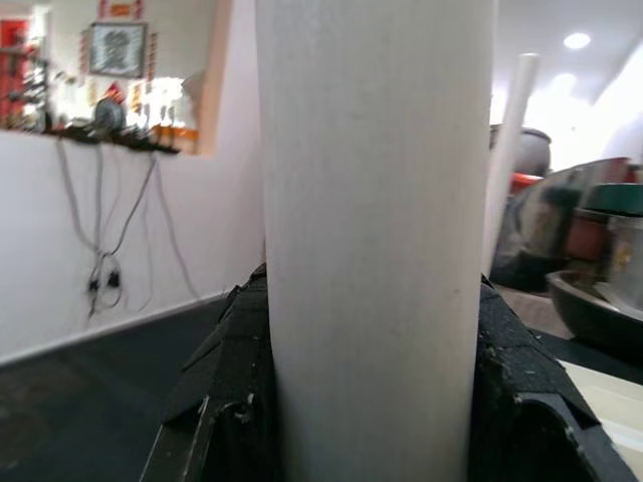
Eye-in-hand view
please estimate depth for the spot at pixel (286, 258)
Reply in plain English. The distance from the camera to the spot at pixel (286, 258) is 2.4 in.
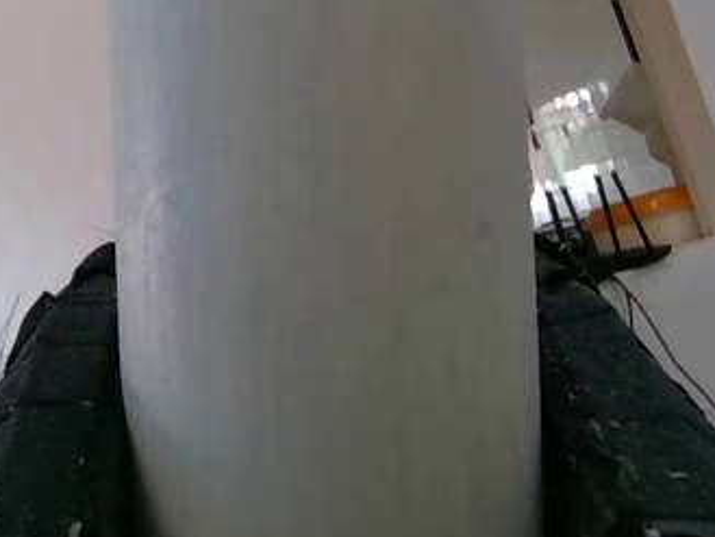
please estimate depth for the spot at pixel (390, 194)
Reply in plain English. The distance from the camera to the spot at pixel (390, 194) is 2.4 in.
